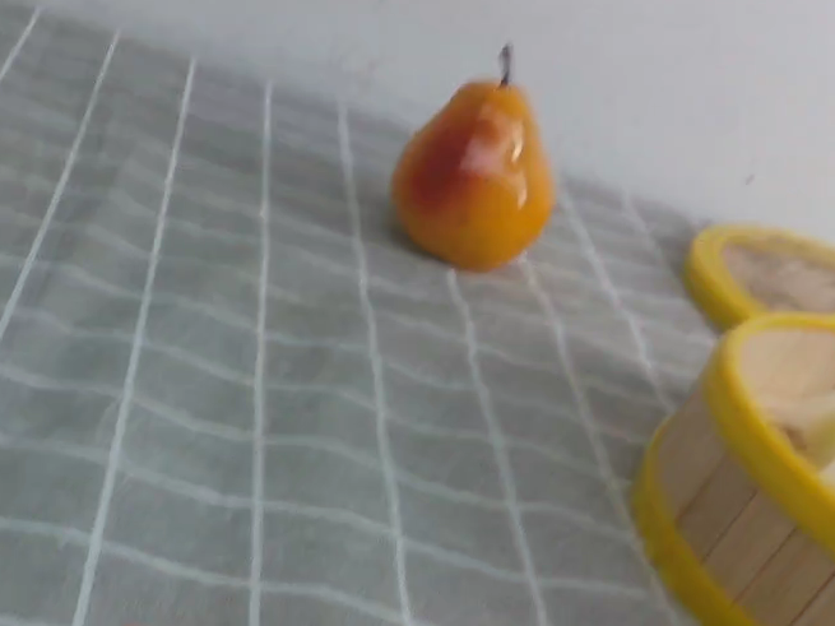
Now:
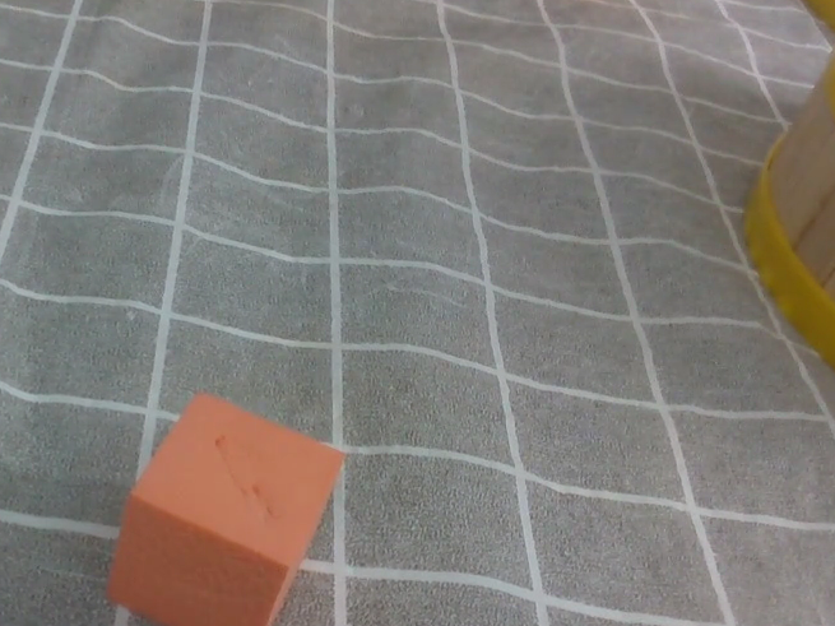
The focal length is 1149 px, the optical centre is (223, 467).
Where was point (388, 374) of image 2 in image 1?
[301, 615]
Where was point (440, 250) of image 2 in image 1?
[354, 501]
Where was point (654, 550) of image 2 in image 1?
out of view
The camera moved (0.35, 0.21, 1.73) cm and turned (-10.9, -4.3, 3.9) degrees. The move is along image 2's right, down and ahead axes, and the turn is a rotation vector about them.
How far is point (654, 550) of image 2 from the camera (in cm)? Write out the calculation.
In image 1: out of view, so can't triangulate
Estimated depth ≈ 29.7 cm
